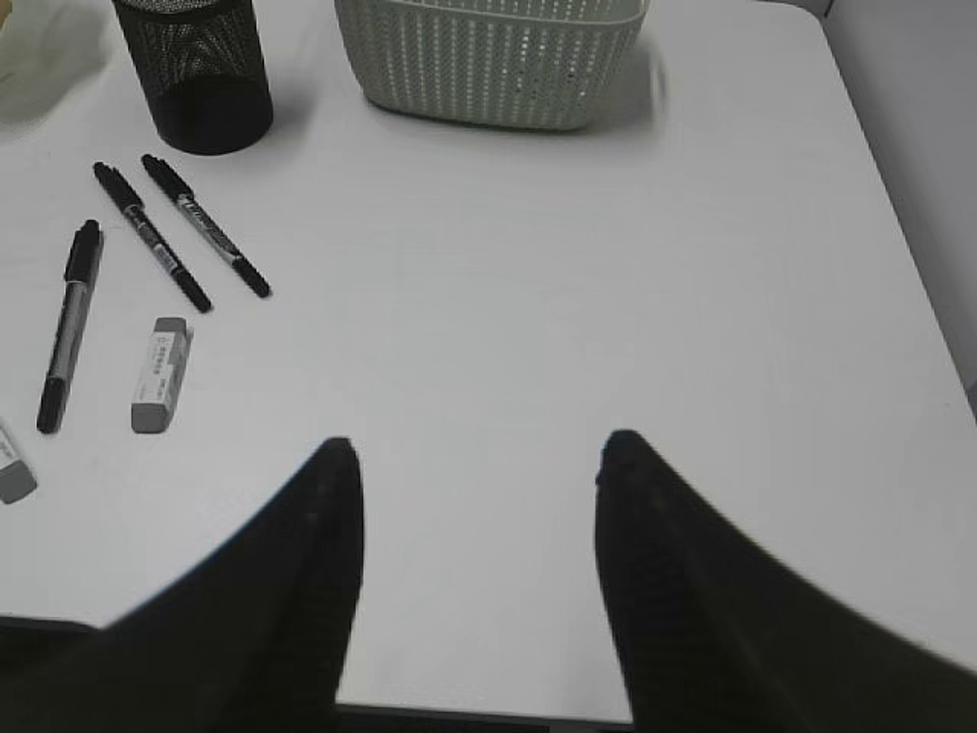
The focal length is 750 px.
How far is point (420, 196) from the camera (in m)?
0.47
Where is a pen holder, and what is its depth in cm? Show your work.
Location: (194, 49)
Edge pixels: (141, 82), (261, 59)
Span in the image = sqrt((261 - 141)**2 + (82 - 59)**2) = 122 px
Physical span ~ 7.1 cm
Distance = focal length * physical span / span in the image = 750 * 7.1 / 122 = 43.6 cm
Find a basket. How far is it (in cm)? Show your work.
Location: (535, 64)
Edge pixels: (351, 64), (620, 64)
Span in the image = 620 - 351 = 269 px
Physical span ~ 17.2 cm
Distance = focal length * physical span / span in the image = 750 * 17.2 / 269 = 48.0 cm
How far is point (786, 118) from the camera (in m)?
0.54
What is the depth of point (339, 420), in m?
0.37
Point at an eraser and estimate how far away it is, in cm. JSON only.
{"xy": [157, 390], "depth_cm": 36.0}
